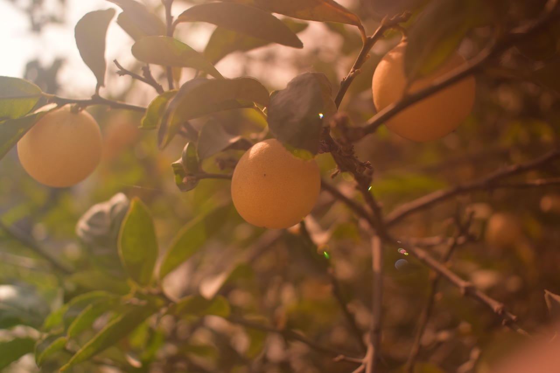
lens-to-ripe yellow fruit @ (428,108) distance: 0.331 m
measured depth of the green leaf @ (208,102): 0.302 m
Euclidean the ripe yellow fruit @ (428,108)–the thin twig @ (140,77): 0.203 m
